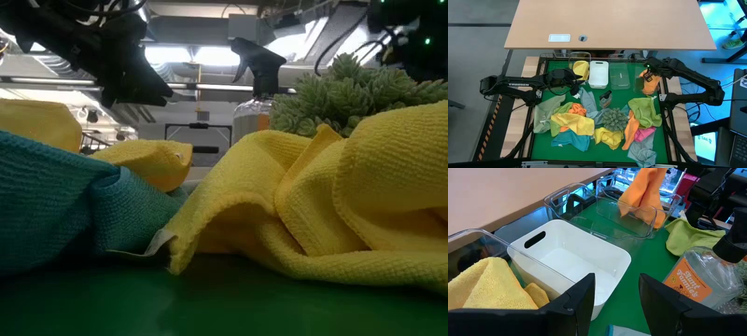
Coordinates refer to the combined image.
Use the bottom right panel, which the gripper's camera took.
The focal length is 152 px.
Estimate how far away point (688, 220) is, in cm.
54.7
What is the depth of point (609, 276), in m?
0.343
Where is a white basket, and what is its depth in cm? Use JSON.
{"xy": [574, 266], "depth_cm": 35.0}
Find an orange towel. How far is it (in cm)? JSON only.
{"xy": [643, 191], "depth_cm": 44.4}
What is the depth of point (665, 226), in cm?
53.0
